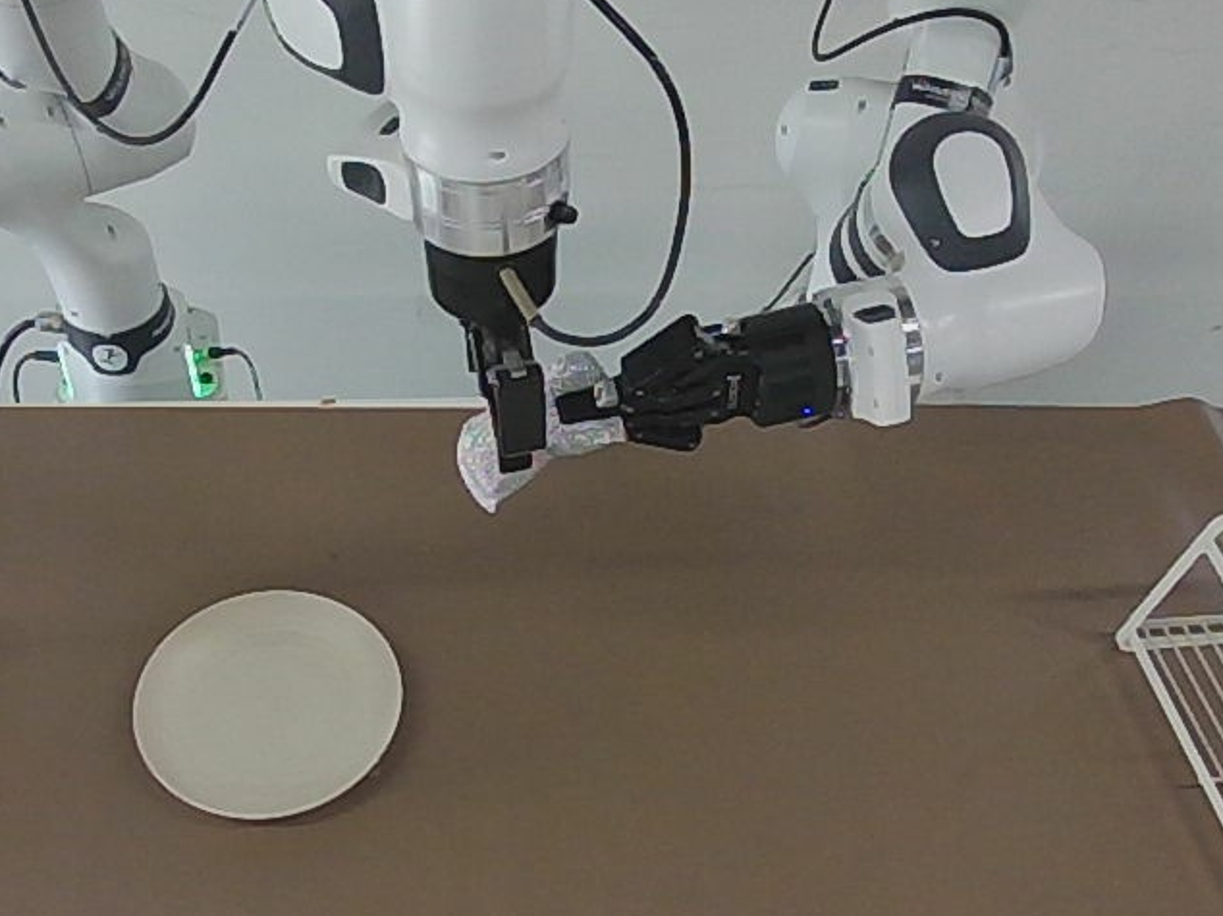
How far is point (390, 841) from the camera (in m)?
0.955
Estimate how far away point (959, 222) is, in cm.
73.5
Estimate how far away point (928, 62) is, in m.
0.864
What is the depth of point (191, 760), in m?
0.987
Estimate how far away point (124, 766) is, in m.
0.987
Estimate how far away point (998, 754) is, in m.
1.007
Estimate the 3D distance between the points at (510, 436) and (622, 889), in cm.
41.0
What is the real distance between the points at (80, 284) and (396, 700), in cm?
57.6
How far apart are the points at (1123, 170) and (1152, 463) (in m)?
0.800
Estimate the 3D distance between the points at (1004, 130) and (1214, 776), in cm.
56.7
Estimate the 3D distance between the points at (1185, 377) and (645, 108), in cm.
116.2
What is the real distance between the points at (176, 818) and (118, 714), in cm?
11.2
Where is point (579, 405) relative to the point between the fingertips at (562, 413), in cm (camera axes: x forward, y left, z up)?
-1.7, -1.0, 0.2
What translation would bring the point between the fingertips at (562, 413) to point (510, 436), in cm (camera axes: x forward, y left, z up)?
-9.8, 3.7, -3.2
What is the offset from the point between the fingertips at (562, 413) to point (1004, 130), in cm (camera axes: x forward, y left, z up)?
-5.2, -27.3, 16.7
